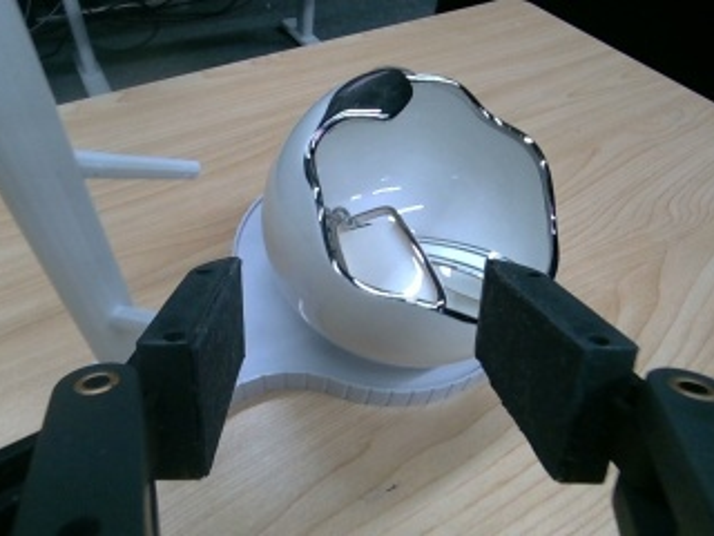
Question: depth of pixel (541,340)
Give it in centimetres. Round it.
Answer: 8 centimetres

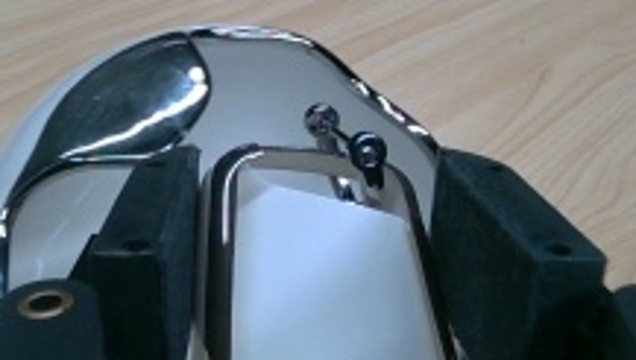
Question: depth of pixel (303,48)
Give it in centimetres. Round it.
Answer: 18 centimetres

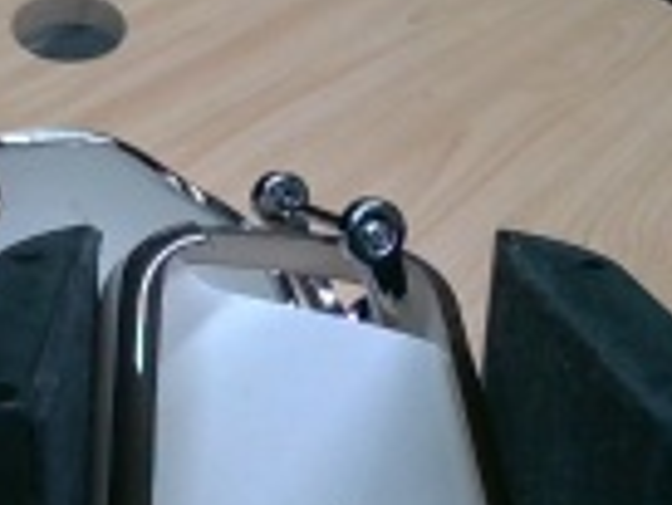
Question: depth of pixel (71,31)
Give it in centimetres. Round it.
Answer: 46 centimetres

